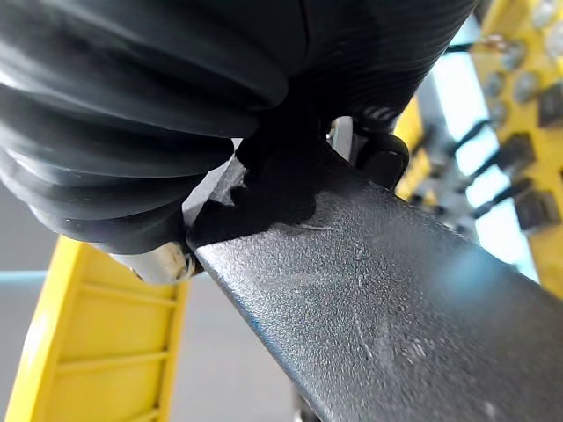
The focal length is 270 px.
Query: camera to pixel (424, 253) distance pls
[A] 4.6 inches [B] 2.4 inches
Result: B
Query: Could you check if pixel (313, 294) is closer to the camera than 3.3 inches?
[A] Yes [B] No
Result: A
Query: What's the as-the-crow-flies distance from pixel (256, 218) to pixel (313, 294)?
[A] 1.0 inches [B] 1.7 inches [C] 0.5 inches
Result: A
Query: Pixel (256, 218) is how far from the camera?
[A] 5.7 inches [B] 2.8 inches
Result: B
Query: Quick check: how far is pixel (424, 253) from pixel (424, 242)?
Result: 0.1 inches
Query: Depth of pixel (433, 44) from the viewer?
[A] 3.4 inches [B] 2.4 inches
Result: B
